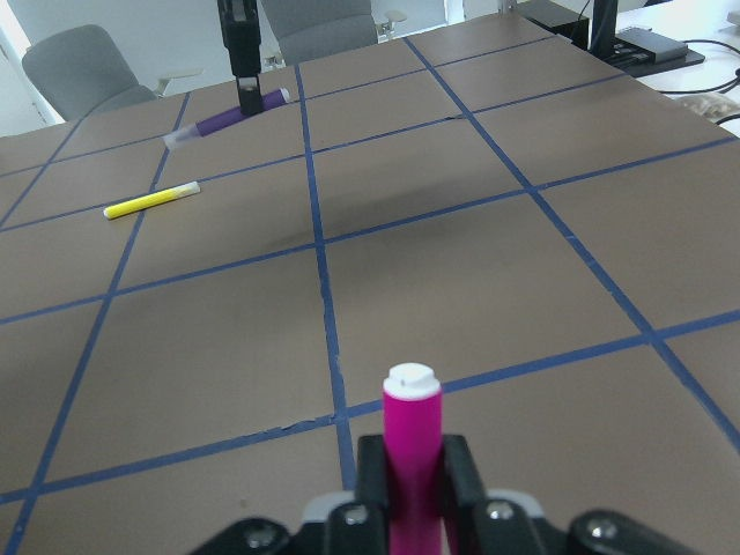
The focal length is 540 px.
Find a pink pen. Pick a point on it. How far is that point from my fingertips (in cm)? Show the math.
Where the fingertips would meet: at (412, 472), depth ≈ 16.0 cm
Pink pen: at (412, 390), depth ≈ 14.0 cm
Forward = object depth - fingertip depth = 14.0 - 16.0 = -2.0 cm
Right of the fingertips ≈ -0.2 cm
Down from the fingertips ≈ -2.9 cm
Straight-line distance = √(forward² + right² + down²) = √((-2.0)² + (-0.2)² + (-2.9)²) = 3.5 cm
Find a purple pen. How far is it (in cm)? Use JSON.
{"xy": [279, 97], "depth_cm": 51.9}
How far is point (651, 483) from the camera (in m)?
0.318
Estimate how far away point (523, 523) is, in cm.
11.0
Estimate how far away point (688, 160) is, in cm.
56.8
